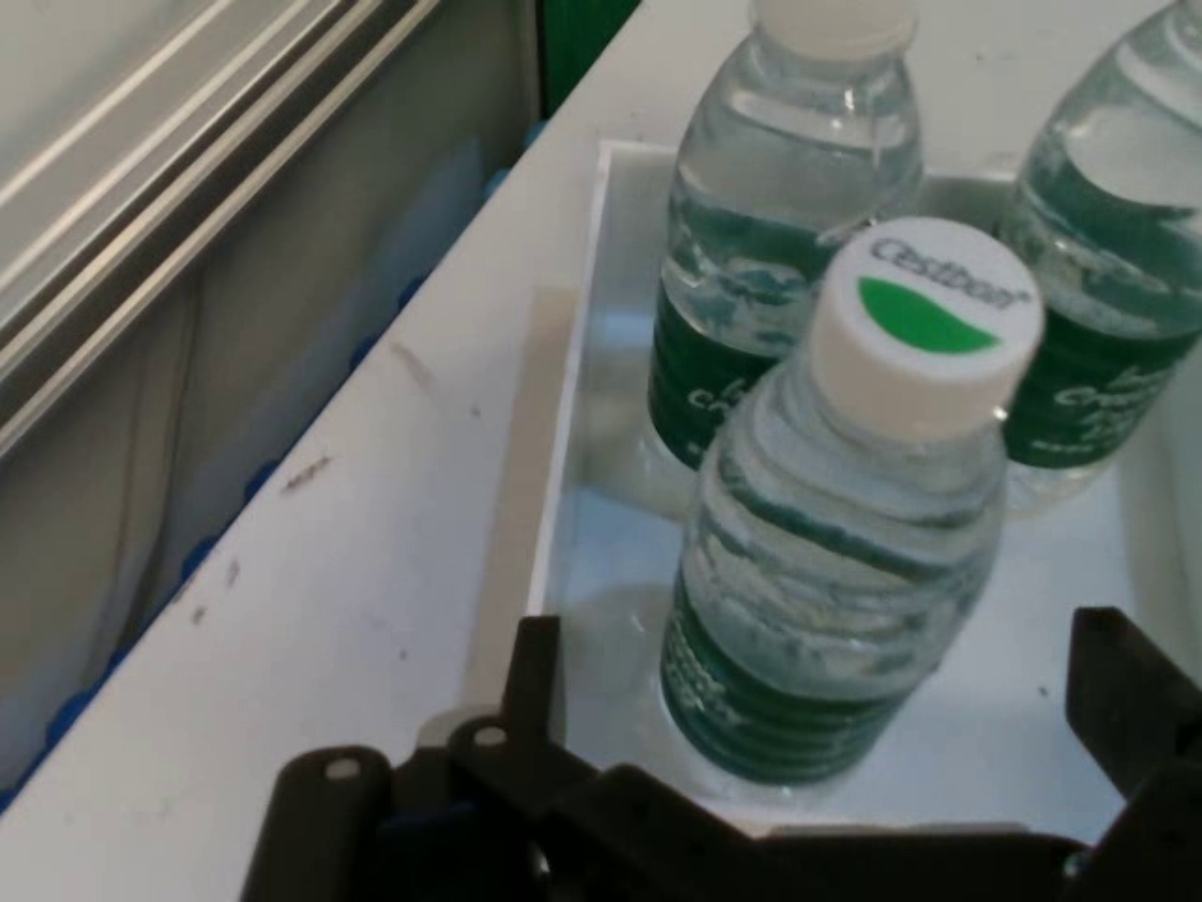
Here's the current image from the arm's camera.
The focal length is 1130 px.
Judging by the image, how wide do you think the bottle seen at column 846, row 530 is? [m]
approximately 0.056 m
